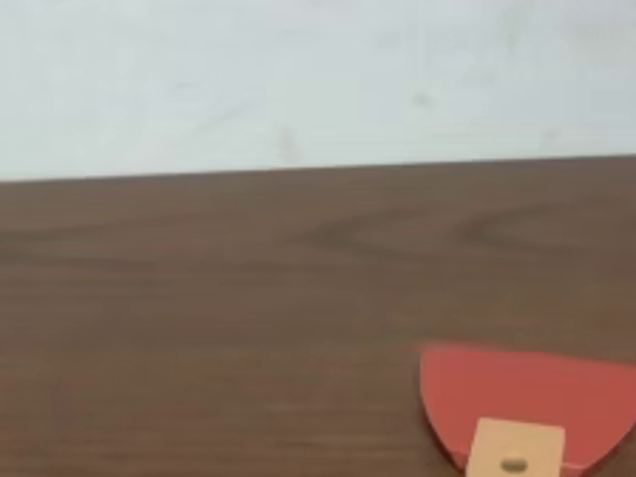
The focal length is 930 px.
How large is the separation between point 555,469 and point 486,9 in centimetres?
33.8

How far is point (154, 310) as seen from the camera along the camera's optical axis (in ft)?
1.57

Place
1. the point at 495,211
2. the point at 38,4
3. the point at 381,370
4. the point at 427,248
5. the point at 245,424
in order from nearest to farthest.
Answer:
the point at 245,424 < the point at 381,370 < the point at 427,248 < the point at 495,211 < the point at 38,4

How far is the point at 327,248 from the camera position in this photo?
1.717 feet

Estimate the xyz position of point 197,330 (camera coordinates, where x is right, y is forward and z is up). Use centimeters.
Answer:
(-5.9, 45.8, -4.6)

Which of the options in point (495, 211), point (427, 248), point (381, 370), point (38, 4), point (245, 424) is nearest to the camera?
point (245, 424)

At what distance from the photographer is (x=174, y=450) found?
377 mm

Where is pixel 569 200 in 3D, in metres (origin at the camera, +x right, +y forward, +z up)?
(0.152, 0.555, 0.023)

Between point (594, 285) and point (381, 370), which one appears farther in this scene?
point (594, 285)

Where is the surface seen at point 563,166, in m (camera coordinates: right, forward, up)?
(0.160, 0.598, 0.046)

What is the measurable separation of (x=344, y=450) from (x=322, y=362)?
65 millimetres

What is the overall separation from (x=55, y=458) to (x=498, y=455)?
0.18 m

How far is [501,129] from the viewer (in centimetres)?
60.6

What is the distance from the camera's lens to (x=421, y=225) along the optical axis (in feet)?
1.77

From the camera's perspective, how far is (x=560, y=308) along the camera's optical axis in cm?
44.9

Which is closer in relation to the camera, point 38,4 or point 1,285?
point 1,285

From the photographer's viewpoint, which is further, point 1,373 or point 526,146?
point 526,146

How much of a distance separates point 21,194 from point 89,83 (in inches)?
3.43

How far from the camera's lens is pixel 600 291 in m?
0.46

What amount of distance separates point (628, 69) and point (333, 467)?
354 mm

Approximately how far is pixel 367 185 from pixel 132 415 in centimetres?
24.9

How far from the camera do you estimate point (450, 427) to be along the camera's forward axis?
35.3 centimetres

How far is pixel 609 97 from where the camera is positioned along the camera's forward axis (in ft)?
1.95
